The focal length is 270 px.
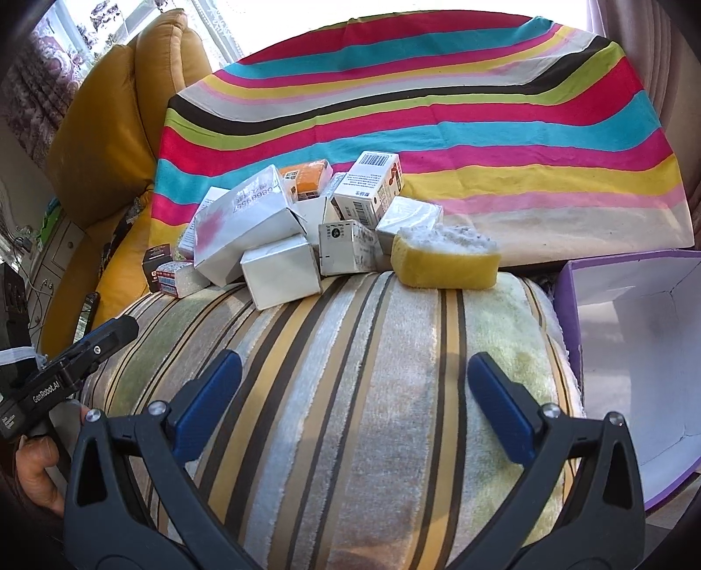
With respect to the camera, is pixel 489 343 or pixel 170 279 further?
pixel 170 279

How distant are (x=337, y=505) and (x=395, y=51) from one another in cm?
71.2

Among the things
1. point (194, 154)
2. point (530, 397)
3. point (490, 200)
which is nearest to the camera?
point (530, 397)

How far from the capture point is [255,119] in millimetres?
474

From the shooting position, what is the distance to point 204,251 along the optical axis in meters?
0.183

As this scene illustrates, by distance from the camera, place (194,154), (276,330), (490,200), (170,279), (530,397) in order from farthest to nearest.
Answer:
(194,154), (490,200), (170,279), (276,330), (530,397)

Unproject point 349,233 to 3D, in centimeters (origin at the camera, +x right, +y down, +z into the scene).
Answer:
(-0.3, -2.4, 16.3)

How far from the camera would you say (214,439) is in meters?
0.091

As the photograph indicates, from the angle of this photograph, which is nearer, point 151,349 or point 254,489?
point 254,489

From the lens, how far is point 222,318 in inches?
6.47

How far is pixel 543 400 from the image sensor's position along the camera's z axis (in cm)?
8.4

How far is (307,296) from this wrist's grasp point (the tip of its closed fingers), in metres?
0.053

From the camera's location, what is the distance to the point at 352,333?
0.128 meters

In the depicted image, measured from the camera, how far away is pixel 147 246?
358mm

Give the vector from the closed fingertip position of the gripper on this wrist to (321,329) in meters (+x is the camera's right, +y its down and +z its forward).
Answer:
(-0.018, -0.008, 0.005)

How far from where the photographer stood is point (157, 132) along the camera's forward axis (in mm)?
396

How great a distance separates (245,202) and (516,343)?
0.663 ft

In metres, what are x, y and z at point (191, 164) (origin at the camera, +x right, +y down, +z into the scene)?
(-0.301, -0.201, 0.404)

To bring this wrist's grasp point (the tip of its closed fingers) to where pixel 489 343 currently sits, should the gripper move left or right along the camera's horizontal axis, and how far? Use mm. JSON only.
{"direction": "right", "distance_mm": 62}

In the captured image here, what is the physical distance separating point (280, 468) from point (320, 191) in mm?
256

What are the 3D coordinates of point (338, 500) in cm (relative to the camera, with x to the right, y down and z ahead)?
(-0.6, 7.7, 6.8)

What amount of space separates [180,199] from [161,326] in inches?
11.92

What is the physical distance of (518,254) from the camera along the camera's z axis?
0.199m

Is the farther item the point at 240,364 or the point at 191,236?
the point at 191,236

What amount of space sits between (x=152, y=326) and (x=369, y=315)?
19.1 cm

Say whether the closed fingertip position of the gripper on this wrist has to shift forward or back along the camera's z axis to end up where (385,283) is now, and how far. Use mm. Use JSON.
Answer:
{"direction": "forward", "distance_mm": 35}

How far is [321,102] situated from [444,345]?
0.517m
